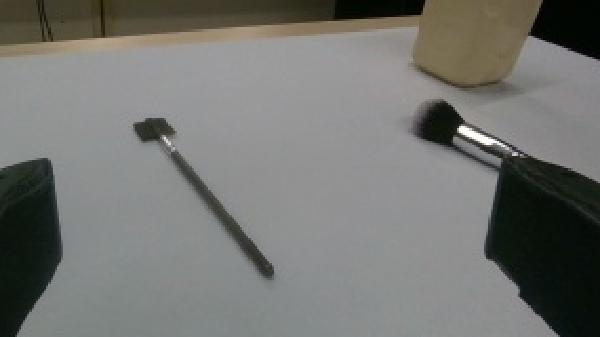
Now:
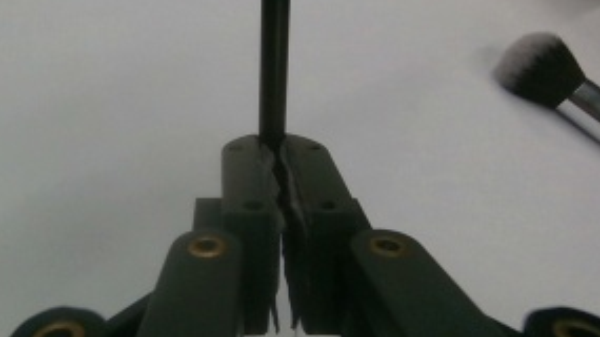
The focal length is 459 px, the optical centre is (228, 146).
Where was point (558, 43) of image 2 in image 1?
[442, 101]
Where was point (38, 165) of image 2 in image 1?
[110, 154]
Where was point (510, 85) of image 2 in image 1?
[419, 132]
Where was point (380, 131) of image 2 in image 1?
[325, 151]
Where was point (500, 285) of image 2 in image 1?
[400, 222]
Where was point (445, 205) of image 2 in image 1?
[366, 185]
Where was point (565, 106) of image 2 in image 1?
[454, 140]
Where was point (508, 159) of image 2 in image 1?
[415, 167]
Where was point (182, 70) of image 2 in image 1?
[199, 120]
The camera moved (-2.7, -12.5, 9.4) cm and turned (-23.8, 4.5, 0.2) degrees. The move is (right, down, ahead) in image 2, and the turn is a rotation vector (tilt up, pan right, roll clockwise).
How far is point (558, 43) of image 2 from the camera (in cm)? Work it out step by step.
In image 1: (442, 101)
Lens distortion: small
Without the rotation = (442, 101) rotated by (23.8, -4.5, -0.2) degrees = (425, -108)
Shift in y = -108 − 43 = -151 px
Pixels from centre = -108 − 146 = -254 px
Depth = (focal length × move down − pixels from centre × move ahead) / shift = (459 × (-12.5) − (-254) × 9.4) / (-151) = (-5737.5 − (-2387.6)) / (-151) = -3349.9 / (-151) = 22.2 cm
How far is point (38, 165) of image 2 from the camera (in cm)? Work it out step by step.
In image 1: (110, 154)
Lens distortion: small
Without the rotation = (110, 154) rotated by (23.8, -4.5, -0.2) degrees = (58, -49)
Shift in y = -49 − 165 = -214 px
Pixels from centre = -49 − 146 = -195 px
Depth = (focal length × move down − pixels from centre × move ahead) / shift = (459 × (-12.5) − (-195) × 9.4) / (-214) = (-5737.5 − (-1833)) / (-214) = -3904.5 / (-214) = 18.2 cm
